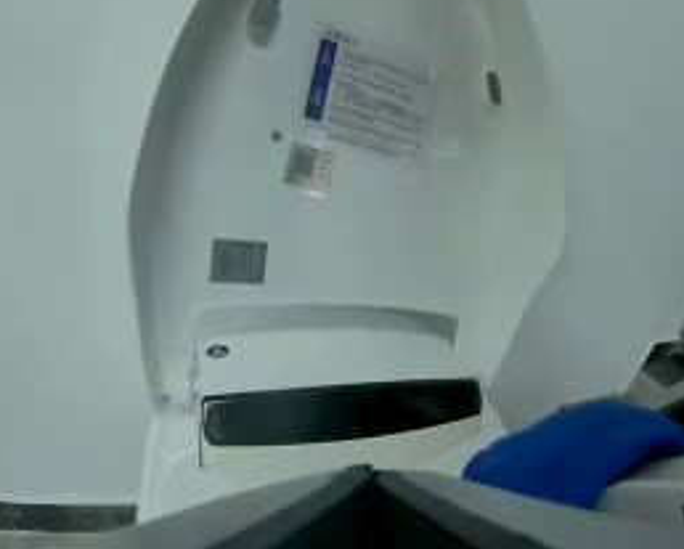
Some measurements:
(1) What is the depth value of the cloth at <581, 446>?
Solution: I'd estimate 15.6 centimetres.
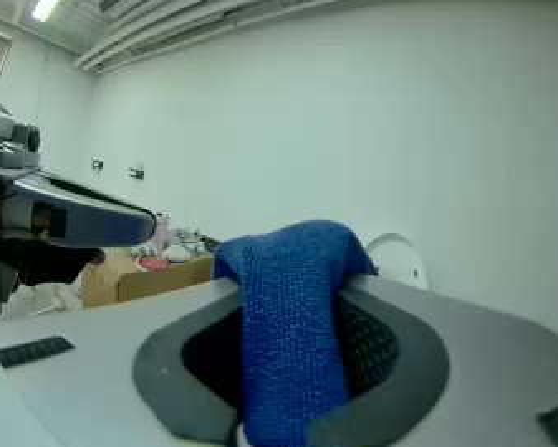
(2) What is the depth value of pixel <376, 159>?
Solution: I'd estimate 134.8 centimetres.
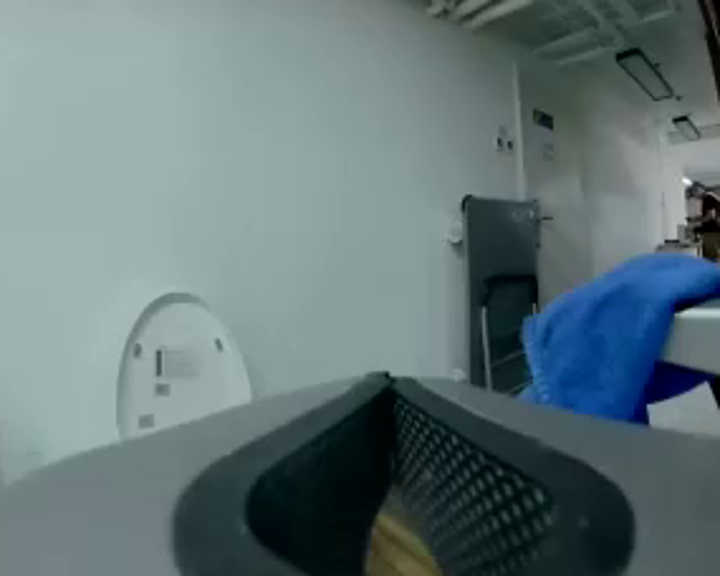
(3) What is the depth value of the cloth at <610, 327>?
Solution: I'd estimate 15.7 centimetres.
